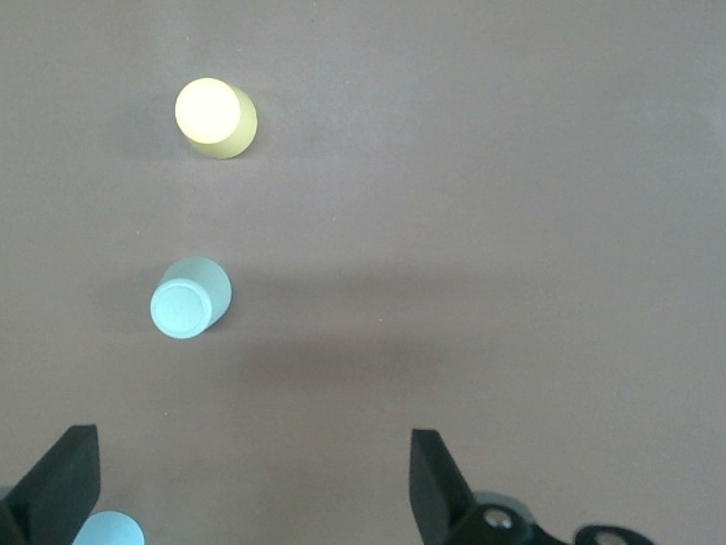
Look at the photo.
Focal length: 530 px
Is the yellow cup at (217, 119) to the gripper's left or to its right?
Easy: left.
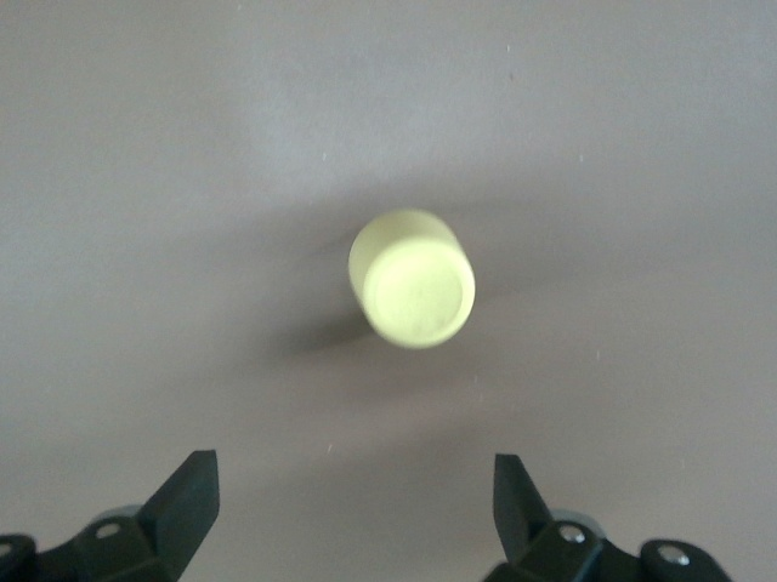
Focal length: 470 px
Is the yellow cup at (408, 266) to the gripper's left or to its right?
Easy: right.
